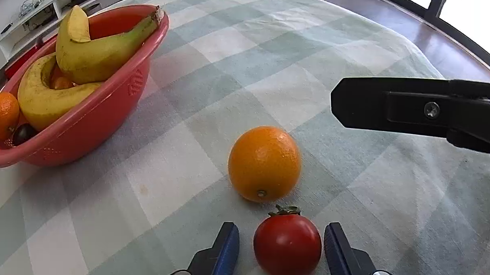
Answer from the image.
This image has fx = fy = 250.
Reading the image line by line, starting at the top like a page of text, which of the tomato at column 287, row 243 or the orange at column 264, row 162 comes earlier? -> the orange
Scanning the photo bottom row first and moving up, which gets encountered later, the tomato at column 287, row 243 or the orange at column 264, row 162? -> the orange
